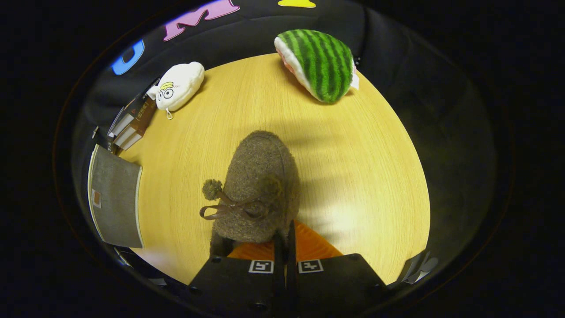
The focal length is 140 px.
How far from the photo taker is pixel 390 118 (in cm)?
20.1

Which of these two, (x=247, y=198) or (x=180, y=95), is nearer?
(x=247, y=198)

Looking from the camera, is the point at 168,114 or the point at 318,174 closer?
the point at 318,174

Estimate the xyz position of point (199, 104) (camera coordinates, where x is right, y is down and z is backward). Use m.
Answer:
(-0.228, -0.180, -0.299)

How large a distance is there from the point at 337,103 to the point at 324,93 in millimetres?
35

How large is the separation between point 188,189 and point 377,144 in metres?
0.317

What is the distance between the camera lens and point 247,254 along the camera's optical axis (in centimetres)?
7.8

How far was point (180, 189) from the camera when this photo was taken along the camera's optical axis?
20.8 cm

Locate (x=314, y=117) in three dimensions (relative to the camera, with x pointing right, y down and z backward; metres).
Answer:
(0.045, -0.089, -0.224)

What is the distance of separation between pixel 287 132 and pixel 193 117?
0.249 meters

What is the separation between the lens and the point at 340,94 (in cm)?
21.6

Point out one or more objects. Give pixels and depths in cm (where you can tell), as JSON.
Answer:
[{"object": "fuzzy brown shoe", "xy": [258, 176], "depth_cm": 11.1}, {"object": "watermelon-slice plush", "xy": [320, 62], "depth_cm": 17.9}, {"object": "grey fabric storage box", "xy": [115, 198]}, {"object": "round wooden table", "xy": [353, 145], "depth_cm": 19.2}]

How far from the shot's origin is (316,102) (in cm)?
23.9

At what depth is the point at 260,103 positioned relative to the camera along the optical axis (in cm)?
26.1

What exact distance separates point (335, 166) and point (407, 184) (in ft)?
0.397

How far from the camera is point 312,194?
6.85 inches

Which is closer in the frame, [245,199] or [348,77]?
[245,199]

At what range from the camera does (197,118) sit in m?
0.277
